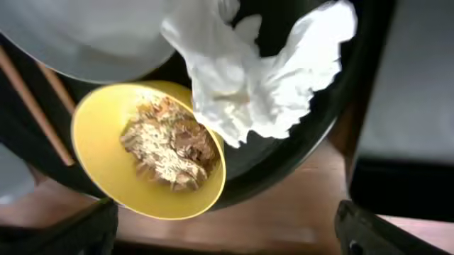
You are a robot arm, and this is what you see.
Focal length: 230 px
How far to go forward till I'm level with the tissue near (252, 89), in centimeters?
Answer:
6.1 cm
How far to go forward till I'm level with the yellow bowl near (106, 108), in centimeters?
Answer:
9.9 cm
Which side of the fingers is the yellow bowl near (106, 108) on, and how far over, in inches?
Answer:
left 3.7 in
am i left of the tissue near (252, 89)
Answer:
yep
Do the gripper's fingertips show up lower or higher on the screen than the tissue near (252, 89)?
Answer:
lower
